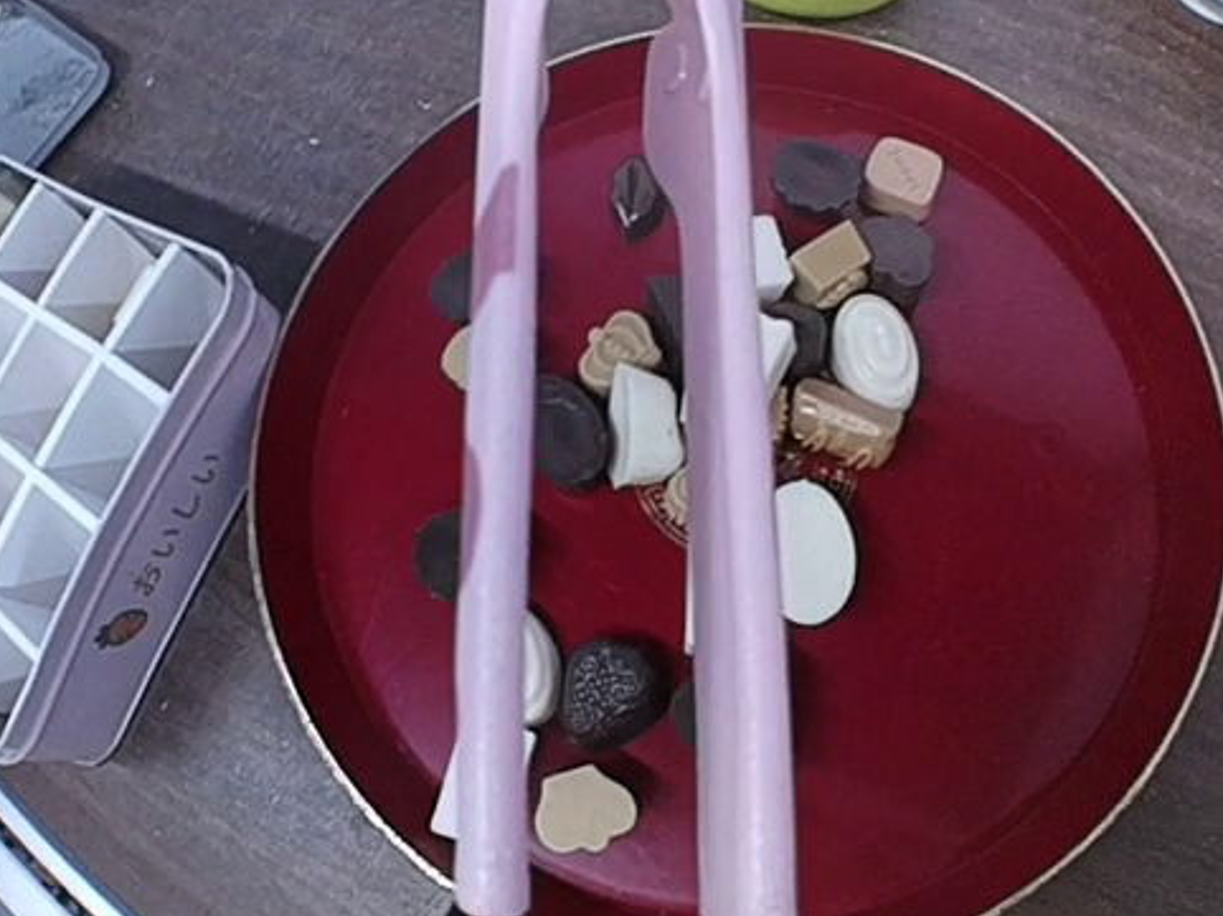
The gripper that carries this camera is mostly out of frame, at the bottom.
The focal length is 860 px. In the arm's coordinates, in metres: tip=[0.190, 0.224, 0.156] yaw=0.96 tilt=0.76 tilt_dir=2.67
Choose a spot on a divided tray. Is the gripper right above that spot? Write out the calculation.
Divided tray: at (82, 427)
Where the gripper would land: (689, 812)
Error right in the image ≈ -0.190 m
Error up in the image ≈ 0.112 m
Image right, in the arm's axes = (cos(yaw), sin(yaw)) = (cos(0.96), sin(0.96)) = (0.574, 0.819)
Image up, in the arm's axes = (-sin(yaw), cos(yaw)) = (-0.819, 0.574)
Move = error right × image right + error up × image up = -0.190 × (0.574, 0.819) + 0.112 × (-0.819, 0.574) = (-0.201, -0.091) m
Goal = tip + move = (0.190, 0.224) + (-0.201, -0.091) = (-0.011, 0.133) m
Length of the move = √((-0.201)² + (-0.091)²) = 0.221 m
Lined up (within 0.02 m)? 0.221 ≥ 0.02, so no
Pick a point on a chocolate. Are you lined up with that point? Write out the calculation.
Chocolate: at (612, 693)
Where the gripper would land: (689, 812)
Error right in the image ≈ -0.019 m
Error up in the image ≈ 0.034 m
Image right, in the arm's axes = (cos(yaw), sin(yaw)) = (cos(0.96), sin(0.96)) = (0.574, 0.819)
Image up, in the arm's axes = (-sin(yaw), cos(yaw)) = (-0.819, 0.574)
Move = error right × image right + error up × image up = -0.019 × (0.574, 0.819) + 0.034 × (-0.819, 0.574) = (-0.039, 0.004) m
Goal = tip + move = (0.190, 0.224) + (-0.039, 0.004) = (0.151, 0.228) m
Length of the move = √((-0.039)² + 0.004²) = 0.039 m
Lined up (within 0.02 m)? 0.039 ≥ 0.02, so no
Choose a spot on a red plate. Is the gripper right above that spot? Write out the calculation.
Red plate: at (1003, 681)
Where the gripper would land: (689, 812)
Error right in the image ≈ 0.094 m
Error up in the image ≈ 0.032 m
Image right, in the arm's axes = (cos(yaw), sin(yaw)) = (cos(0.96), sin(0.96)) = (0.574, 0.819)
Image up, in the arm's axes = (-sin(yaw), cos(yaw)) = (-0.819, 0.574)
Move = error right × image right + error up × image up = 0.094 × (0.574, 0.819) + 0.032 × (-0.819, 0.574) = (0.028, 0.095) m
Goal = tip + move = (0.190, 0.224) + (0.028, 0.095) = (0.218, 0.319) m
Length of the move = √(0.028² + 0.095²) = 0.099 m
Lined up (within 0.02 m)? 0.099 ≥ 0.02, so no
